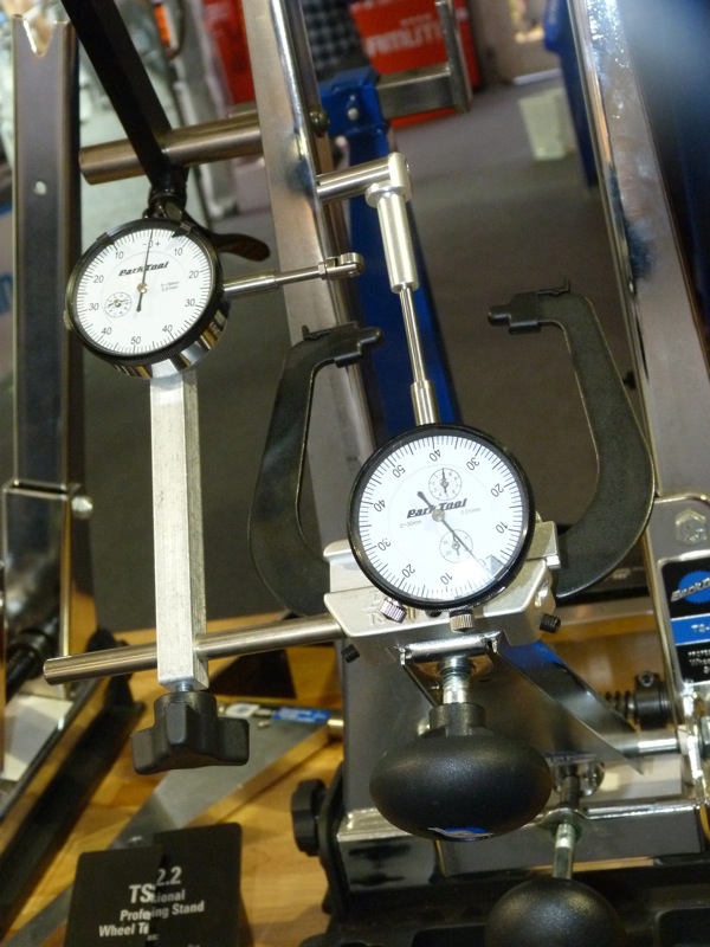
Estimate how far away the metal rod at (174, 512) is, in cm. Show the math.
Opposite edges: (174, 377), (182, 690)
True size ≈ 11.5 cm
Size in the image = √((182 - 174)² + (690 - 377)²) = 313 px
Focal length ≈ 1560 px
Depth = focal length × true size / size in the image = 1560 × 11.5 / 313 = 57.3 cm
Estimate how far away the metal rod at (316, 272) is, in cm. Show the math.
Opposite edges: (224, 295), (363, 262)
True size ≈ 5.3 cm
Size in the image = √((363 - 224)² + (295 - 262)²) = 143 px
Depth = focal length × true size / size in the image = 1560 × 5.3 / 143 = 57.8 cm
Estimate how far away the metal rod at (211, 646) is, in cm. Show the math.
Opposite edges: (43, 675), (340, 626)
True size ≈ 10.7 cm
Size in the image = √((340 - 43)² + (675 - 626)²) = 301 px
Depth = focal length × true size / size in the image = 1560 × 10.7 / 301 = 55.5 cm
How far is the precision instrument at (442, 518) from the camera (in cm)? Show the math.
Opposite edges: (348, 518), (535, 518)
True size ≈ 6.1 cm
Size in the image = 535 - 348 = 187 px
Depth = focal length × true size / size in the image = 1560 × 6.1 / 187 = 50.9 cm
